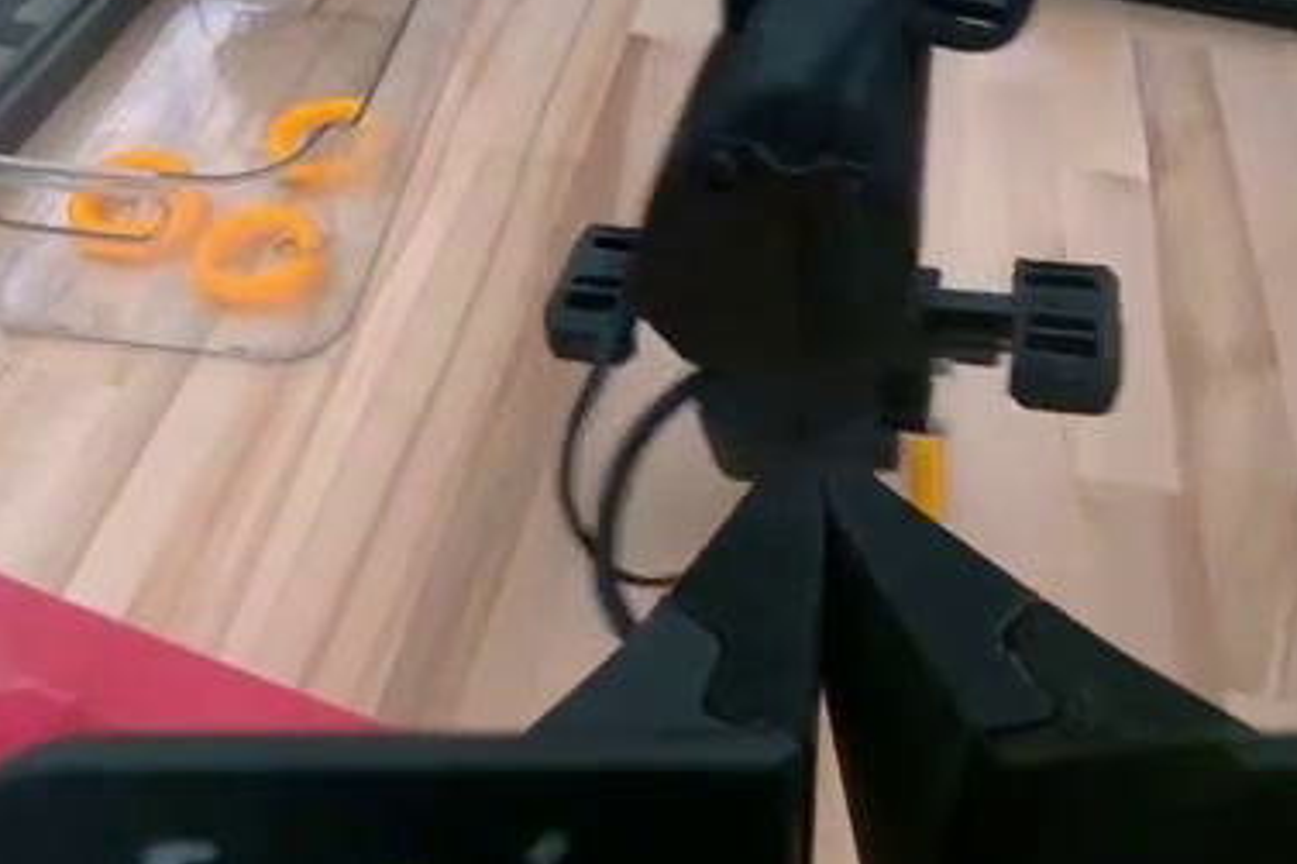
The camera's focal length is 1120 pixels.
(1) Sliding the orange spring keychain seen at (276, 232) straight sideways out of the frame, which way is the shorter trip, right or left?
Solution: left
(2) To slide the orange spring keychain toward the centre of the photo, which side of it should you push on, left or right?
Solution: left
